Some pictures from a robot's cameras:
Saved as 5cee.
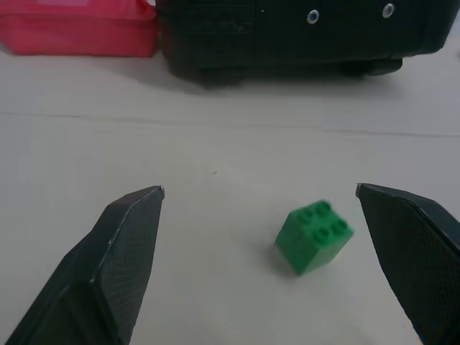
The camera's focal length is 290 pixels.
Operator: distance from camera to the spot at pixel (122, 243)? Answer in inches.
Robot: 2.6 inches
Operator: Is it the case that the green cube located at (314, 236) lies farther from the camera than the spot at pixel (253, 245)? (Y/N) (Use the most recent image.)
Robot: N
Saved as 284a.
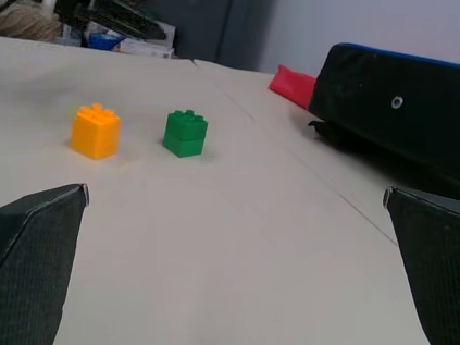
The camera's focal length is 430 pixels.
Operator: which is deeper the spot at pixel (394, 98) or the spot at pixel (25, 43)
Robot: the spot at pixel (25, 43)
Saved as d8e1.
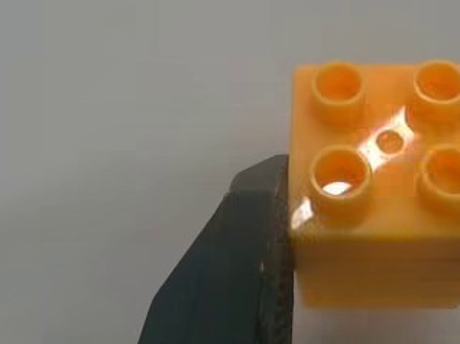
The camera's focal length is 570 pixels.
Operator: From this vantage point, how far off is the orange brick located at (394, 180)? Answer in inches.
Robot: 3.2 inches
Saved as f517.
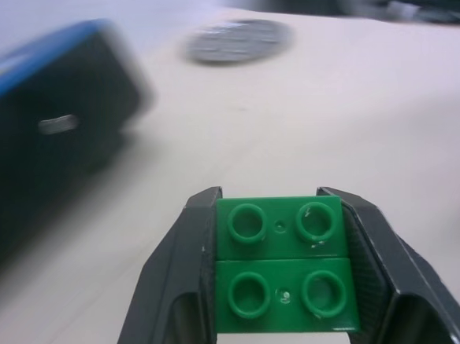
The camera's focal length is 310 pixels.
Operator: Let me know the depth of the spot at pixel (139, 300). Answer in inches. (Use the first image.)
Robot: 2.9 inches
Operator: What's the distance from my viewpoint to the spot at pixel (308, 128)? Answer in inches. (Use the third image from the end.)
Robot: 24.2 inches
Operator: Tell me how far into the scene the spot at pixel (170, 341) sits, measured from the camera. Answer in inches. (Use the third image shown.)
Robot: 2.5 inches
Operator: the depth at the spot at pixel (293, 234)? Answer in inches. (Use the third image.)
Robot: 3.3 inches
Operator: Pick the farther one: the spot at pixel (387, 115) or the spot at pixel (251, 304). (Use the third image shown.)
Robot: the spot at pixel (387, 115)
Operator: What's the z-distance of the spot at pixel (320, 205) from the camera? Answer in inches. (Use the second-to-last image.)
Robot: 3.2 inches
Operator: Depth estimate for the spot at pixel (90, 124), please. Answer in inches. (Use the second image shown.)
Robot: 14.4 inches
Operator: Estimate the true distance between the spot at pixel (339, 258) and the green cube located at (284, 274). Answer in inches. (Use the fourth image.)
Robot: 0.5 inches
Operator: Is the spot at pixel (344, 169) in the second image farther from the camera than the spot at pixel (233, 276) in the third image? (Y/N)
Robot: Y
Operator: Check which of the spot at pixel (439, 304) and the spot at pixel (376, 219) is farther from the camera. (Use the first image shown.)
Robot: the spot at pixel (376, 219)
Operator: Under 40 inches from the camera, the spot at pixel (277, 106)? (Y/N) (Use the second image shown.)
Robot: Y
